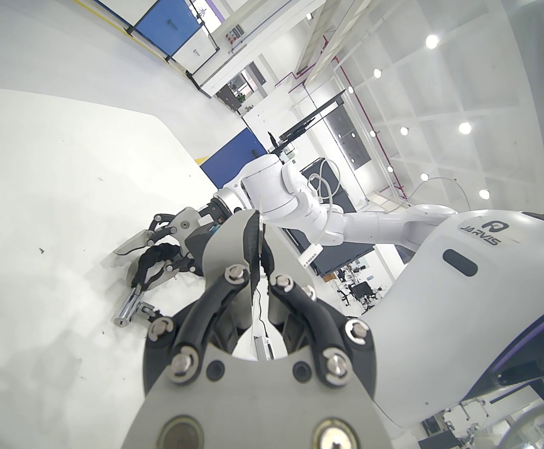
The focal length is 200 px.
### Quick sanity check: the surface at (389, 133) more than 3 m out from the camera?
yes

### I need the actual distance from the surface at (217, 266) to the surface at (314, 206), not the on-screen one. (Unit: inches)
Best guess: 12.5 in.

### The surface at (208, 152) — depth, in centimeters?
It's 317.0 cm away.

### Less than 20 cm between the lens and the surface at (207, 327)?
yes

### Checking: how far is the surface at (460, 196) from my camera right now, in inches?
Depth: 174.8 in.

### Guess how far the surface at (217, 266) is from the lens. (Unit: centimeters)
The camera is 10.3 cm from the surface at (217, 266).

